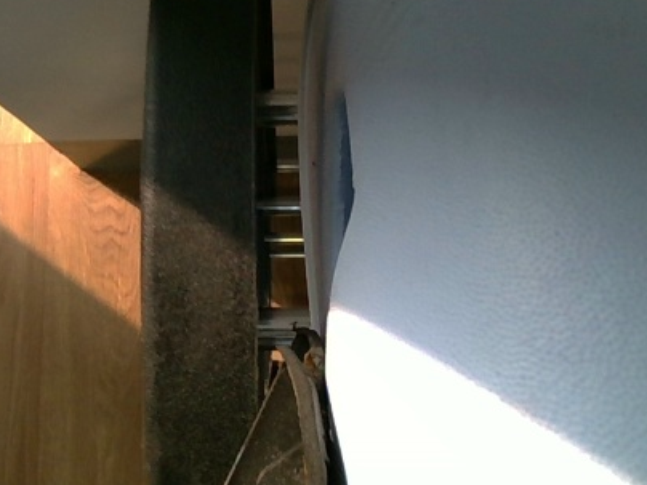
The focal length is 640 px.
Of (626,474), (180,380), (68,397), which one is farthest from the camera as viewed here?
(68,397)

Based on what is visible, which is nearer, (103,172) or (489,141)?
(489,141)

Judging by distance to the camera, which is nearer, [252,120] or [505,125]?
[505,125]

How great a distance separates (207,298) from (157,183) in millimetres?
20

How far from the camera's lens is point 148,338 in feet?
0.321

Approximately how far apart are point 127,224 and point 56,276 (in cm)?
9.0

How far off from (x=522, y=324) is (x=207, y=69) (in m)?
0.066

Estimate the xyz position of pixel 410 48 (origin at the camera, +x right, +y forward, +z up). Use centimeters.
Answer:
(1.1, 8.2, 2.5)

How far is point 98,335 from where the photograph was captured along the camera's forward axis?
64.0 centimetres

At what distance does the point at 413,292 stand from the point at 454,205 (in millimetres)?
10

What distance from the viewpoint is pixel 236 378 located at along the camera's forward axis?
9.8 centimetres

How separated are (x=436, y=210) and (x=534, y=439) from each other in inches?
0.99

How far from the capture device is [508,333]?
66 millimetres

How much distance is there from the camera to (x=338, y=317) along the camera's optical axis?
0.271ft

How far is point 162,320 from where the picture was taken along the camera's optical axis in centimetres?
9.8

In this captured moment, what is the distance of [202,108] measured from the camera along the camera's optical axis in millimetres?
102

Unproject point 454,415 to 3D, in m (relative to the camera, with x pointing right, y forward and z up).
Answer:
(0.013, 0.068, -0.018)

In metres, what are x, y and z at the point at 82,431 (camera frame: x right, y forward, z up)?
(-0.242, 0.629, -0.190)

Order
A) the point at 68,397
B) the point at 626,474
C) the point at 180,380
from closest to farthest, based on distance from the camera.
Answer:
the point at 626,474
the point at 180,380
the point at 68,397

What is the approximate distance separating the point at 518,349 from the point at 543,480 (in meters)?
0.013

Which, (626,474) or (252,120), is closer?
(626,474)

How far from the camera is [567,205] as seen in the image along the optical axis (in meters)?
0.067

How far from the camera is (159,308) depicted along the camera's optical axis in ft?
0.320
